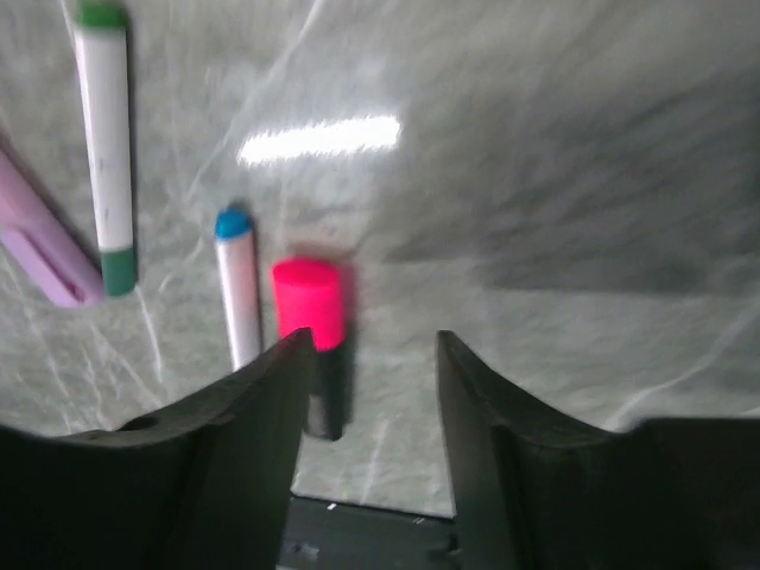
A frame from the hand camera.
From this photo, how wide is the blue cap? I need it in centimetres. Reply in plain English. It's about 1.2 centimeters across.
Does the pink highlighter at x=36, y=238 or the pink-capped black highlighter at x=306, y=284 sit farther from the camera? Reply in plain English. The pink highlighter is further.
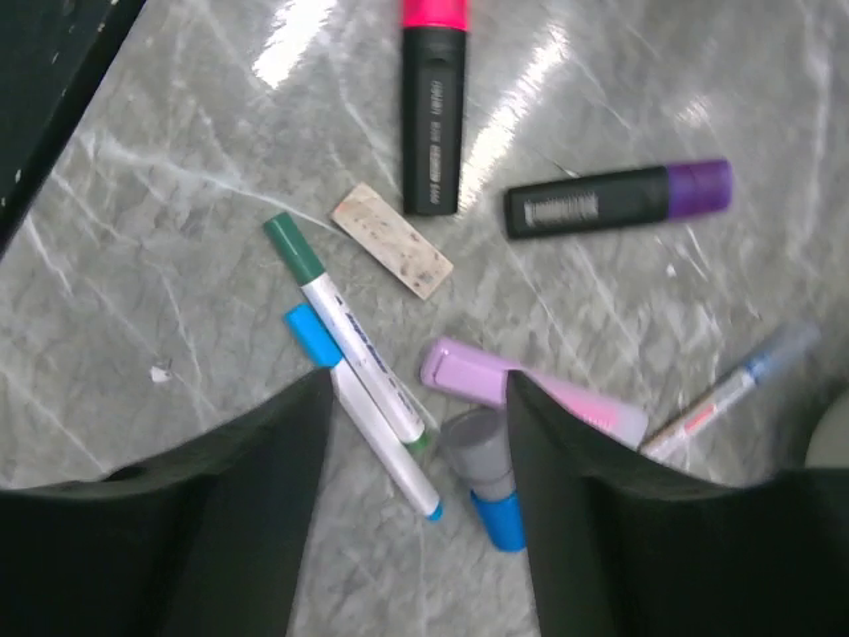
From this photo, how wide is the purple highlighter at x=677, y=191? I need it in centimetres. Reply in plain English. It's about 2.4 centimeters across.
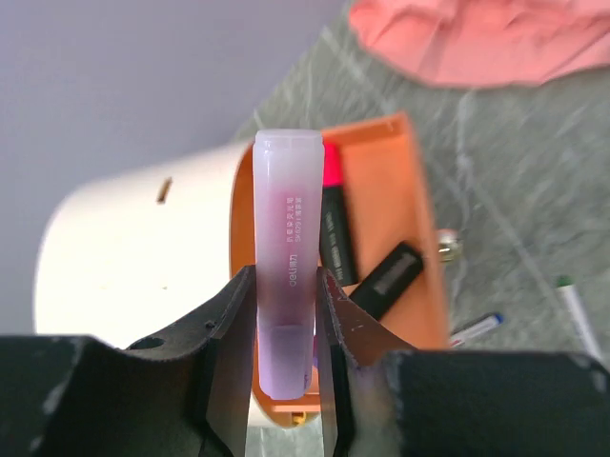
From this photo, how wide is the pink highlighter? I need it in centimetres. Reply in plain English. It's about 2.3 centimeters across.
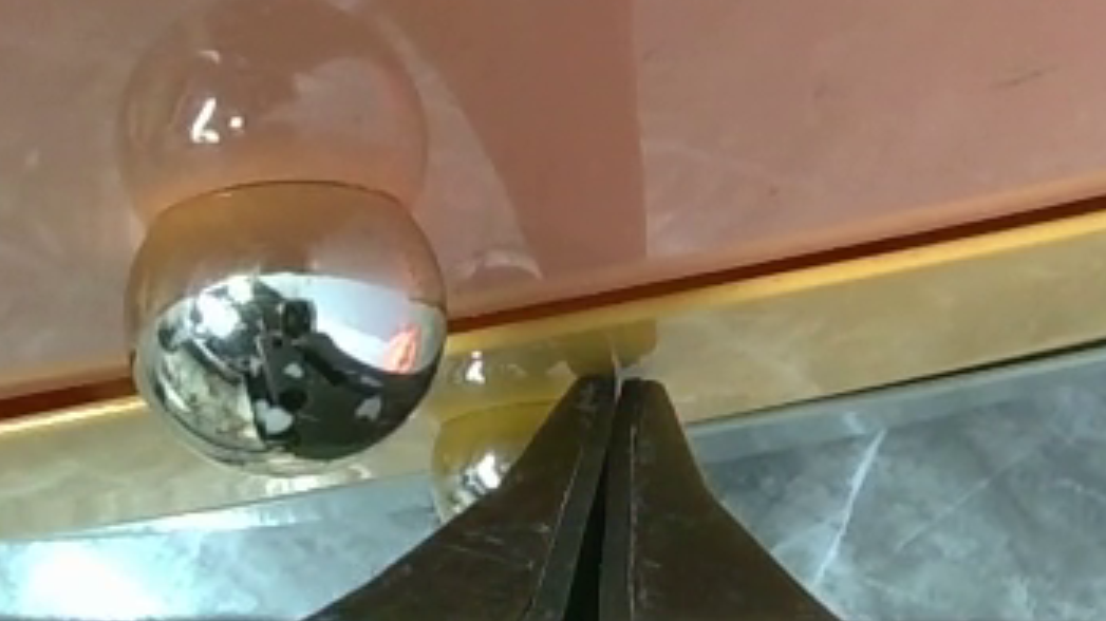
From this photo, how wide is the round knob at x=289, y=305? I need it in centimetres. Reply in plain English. It's about 2.4 centimeters across.
